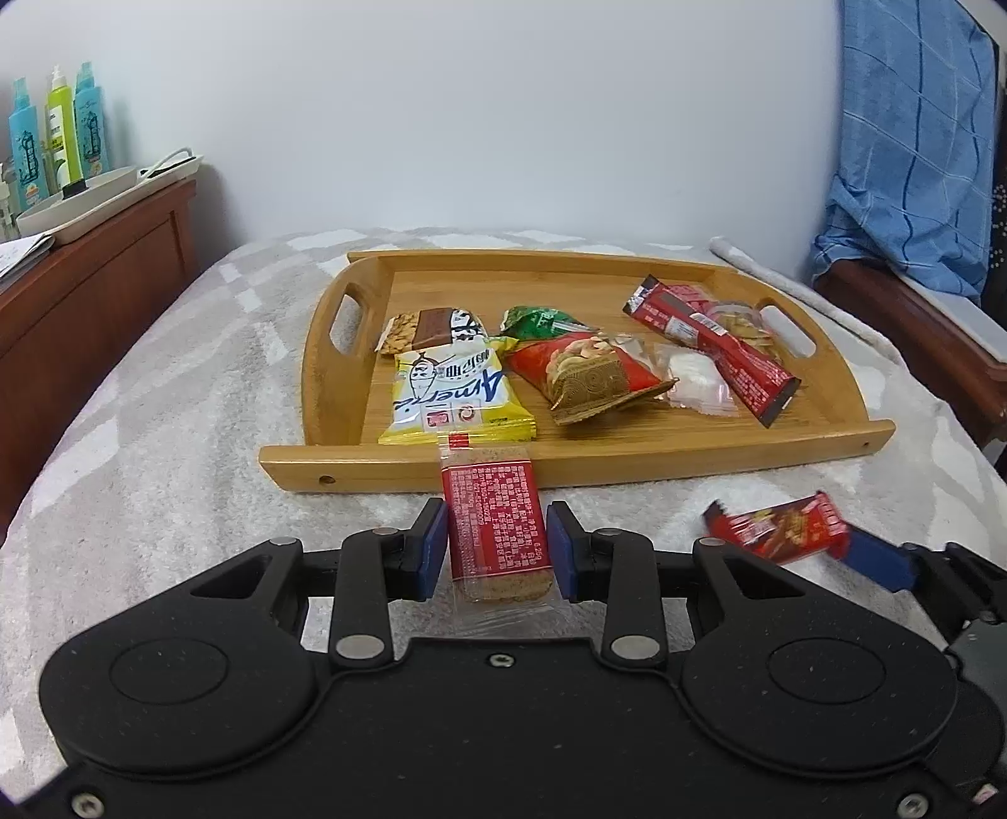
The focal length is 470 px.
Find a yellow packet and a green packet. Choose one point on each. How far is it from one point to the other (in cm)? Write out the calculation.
Yellow packet: at (454, 394), depth ≈ 23.4 cm
Green packet: at (542, 322), depth ≈ 29.0 cm
Gap in the image plane ≈ 6.7 cm
Depth gap = 29.0 - 23.4 = 5.6 cm
Straight-line distance = √(gap in the image plane² + depth gap²) = √(6.7² + 5.6²) = 8.7 cm
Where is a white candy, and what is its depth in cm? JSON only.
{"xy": [696, 378], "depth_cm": 26.1}
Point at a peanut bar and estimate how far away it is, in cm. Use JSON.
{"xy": [435, 328], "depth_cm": 29.2}
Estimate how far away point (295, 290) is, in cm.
38.7
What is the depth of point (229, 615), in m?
0.060
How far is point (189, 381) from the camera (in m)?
0.286
